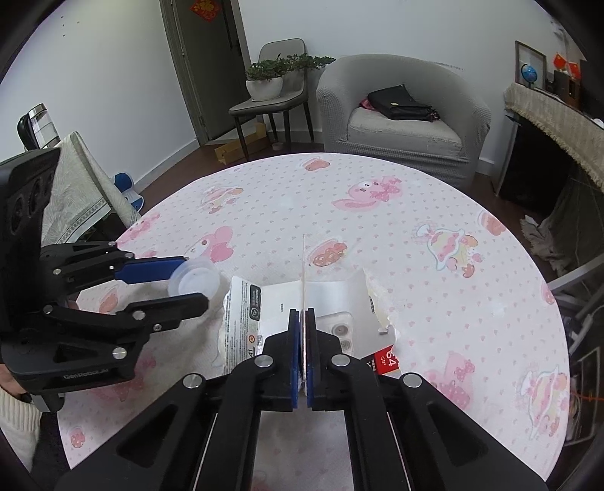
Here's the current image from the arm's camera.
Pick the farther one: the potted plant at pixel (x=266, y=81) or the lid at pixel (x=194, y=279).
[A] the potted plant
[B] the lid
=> A
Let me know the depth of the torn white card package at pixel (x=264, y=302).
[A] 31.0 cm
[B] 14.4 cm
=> B
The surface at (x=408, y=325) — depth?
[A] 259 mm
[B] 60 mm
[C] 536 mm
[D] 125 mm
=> D
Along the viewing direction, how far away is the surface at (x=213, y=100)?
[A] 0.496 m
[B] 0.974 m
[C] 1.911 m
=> C
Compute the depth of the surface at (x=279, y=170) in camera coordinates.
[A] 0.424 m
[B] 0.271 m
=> B
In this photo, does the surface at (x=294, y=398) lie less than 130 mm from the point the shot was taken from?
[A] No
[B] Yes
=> B
